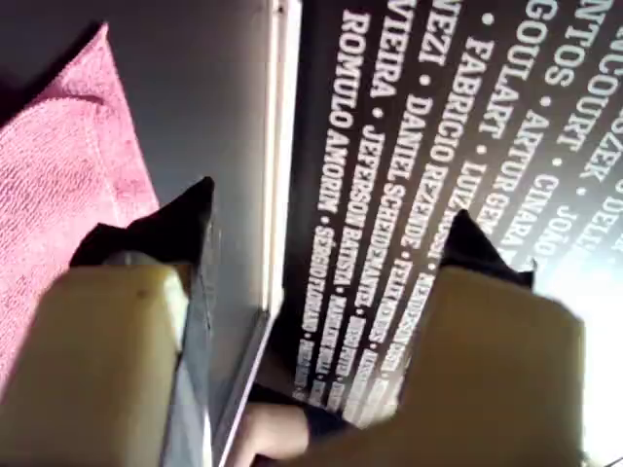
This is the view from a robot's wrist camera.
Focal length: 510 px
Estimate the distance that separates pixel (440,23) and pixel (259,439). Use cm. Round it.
76 cm
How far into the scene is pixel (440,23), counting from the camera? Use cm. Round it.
53 cm
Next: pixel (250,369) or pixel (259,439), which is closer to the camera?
pixel (250,369)
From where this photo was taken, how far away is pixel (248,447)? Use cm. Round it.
94 cm
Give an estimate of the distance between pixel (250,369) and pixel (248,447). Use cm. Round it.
25 cm
